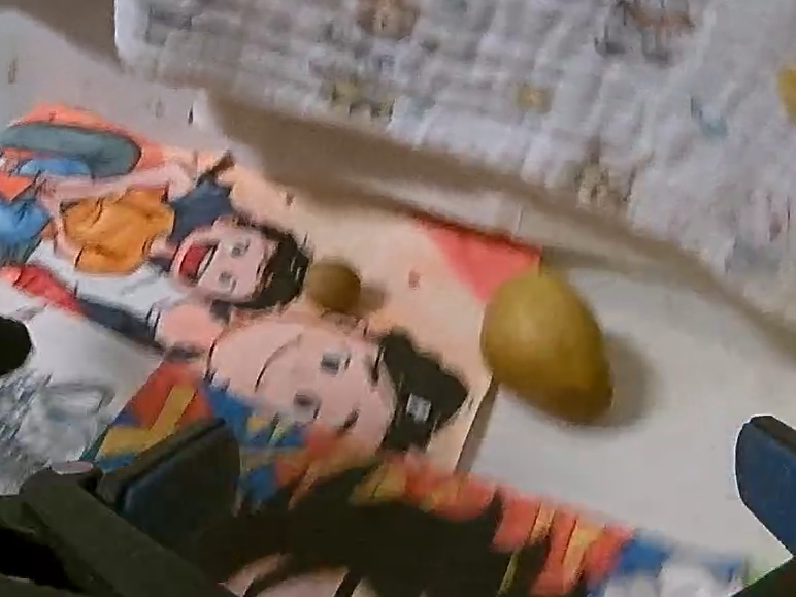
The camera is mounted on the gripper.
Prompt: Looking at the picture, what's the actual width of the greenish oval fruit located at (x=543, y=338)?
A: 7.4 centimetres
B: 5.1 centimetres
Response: B

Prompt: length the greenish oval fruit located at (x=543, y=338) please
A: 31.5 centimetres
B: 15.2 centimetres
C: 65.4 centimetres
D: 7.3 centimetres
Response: D

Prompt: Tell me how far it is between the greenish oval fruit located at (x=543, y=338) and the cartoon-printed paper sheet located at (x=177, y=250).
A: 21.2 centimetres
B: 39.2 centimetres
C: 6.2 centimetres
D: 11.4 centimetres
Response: A

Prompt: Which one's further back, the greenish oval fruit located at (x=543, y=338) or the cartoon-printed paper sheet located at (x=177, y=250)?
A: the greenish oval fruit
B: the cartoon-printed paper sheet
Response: B

